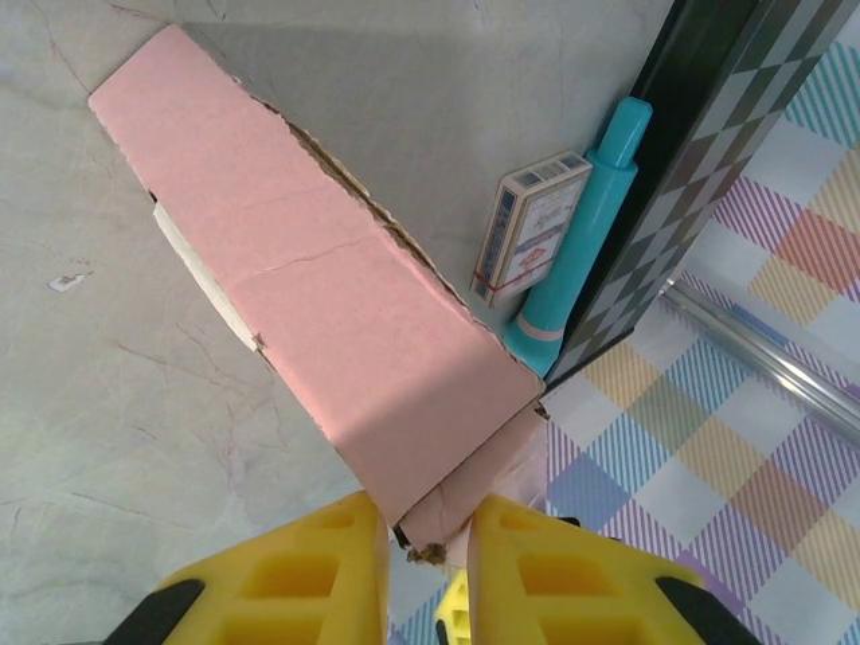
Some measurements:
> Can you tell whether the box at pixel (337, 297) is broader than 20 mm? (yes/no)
yes
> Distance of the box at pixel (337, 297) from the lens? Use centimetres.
9.1 cm
